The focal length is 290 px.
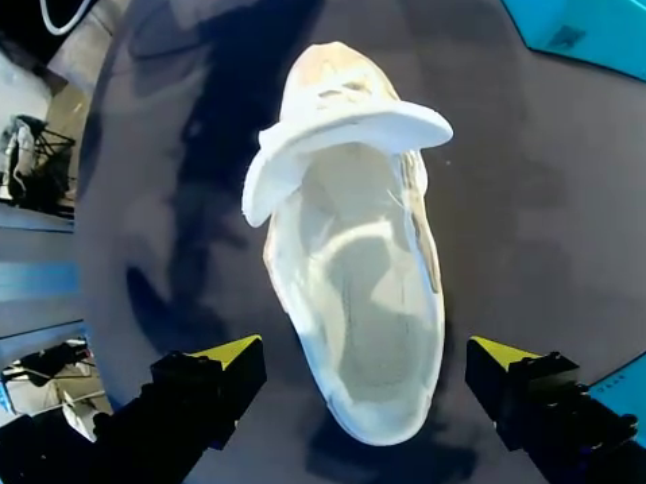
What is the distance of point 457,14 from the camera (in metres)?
0.22

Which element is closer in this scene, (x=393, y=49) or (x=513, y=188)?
(x=513, y=188)

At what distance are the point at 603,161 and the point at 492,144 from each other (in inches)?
6.12

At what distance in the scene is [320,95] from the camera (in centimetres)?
17.2

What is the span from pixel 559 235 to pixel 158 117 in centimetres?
45.8

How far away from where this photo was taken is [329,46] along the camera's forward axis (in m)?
0.18

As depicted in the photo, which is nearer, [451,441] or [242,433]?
[451,441]

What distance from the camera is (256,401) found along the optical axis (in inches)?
9.82

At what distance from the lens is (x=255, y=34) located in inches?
10.30

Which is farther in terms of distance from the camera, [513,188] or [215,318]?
[215,318]

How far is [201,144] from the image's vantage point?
10.46 inches

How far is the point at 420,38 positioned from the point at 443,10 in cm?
6.4

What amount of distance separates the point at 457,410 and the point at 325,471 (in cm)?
15.8

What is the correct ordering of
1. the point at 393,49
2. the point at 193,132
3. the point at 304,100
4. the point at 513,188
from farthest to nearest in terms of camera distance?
1. the point at 193,132
2. the point at 393,49
3. the point at 513,188
4. the point at 304,100

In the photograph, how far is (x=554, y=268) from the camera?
202 millimetres

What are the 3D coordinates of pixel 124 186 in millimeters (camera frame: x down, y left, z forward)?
(-66, 250, 286)

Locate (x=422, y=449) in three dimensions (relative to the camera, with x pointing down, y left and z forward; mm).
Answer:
(214, -92, 220)

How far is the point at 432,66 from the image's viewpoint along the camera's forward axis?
0.23 meters

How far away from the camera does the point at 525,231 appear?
209mm

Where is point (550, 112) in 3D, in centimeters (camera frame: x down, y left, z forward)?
(-13.9, -23.3, 20.2)

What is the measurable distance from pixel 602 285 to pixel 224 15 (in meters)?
0.56

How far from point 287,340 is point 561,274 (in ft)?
0.88

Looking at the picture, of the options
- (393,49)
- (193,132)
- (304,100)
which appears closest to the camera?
(304,100)
